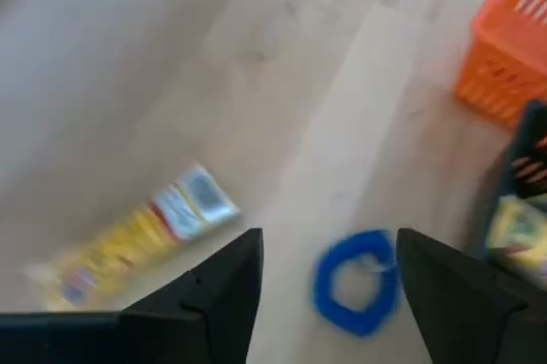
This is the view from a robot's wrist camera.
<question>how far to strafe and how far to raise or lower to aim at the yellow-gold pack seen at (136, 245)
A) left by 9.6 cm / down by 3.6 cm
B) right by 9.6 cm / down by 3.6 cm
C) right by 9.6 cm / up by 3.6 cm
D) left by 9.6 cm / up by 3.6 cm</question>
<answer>A</answer>
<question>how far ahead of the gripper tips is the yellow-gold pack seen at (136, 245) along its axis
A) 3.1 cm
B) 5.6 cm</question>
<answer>B</answer>
